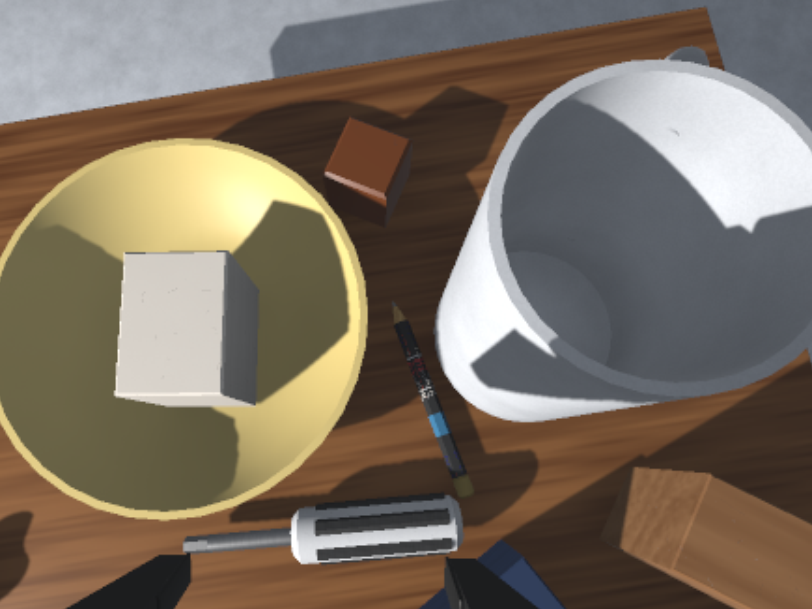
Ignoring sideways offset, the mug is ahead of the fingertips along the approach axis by 6.5cm.
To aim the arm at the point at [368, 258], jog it 1.4cm to the right and 8.6cm up.
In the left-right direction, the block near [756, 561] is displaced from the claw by 13.4cm to the right.
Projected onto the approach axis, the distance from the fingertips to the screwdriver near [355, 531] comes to 6.3cm.
